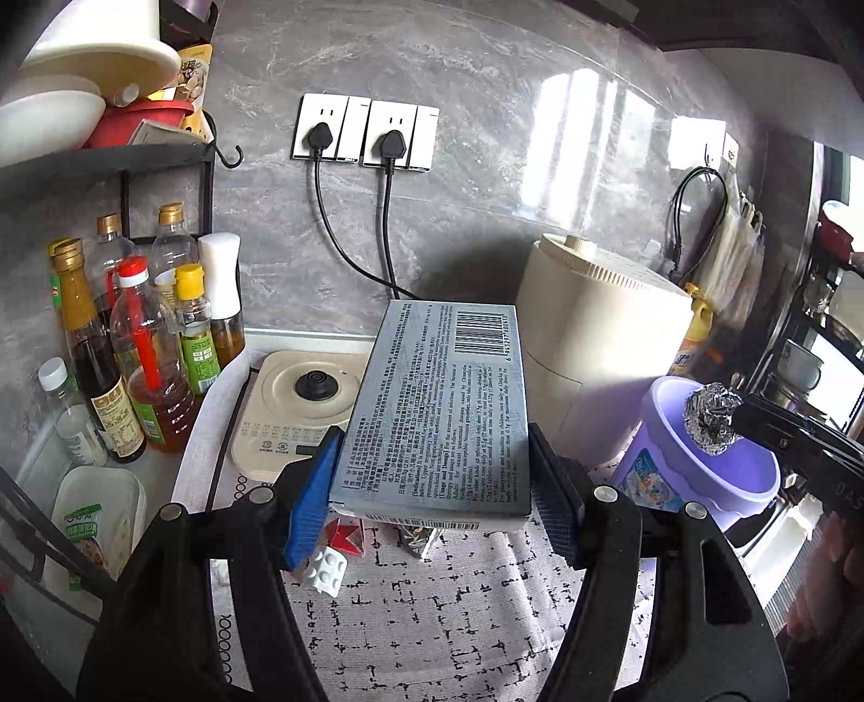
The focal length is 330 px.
For the grey box at pixel (436, 439) to get to the lilac plastic bucket at pixel (661, 471), it must be dragged across the image to the right.
Pushing the lilac plastic bucket at pixel (661, 471) to the grey box at pixel (436, 439) moves it, in depth from the camera, closer
